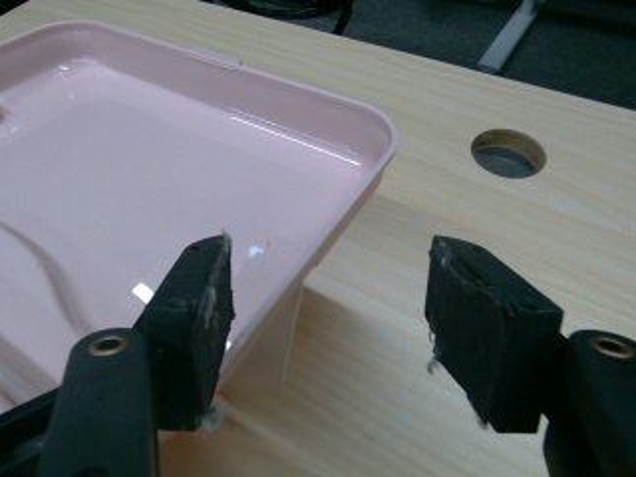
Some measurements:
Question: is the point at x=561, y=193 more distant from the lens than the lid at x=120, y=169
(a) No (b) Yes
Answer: b

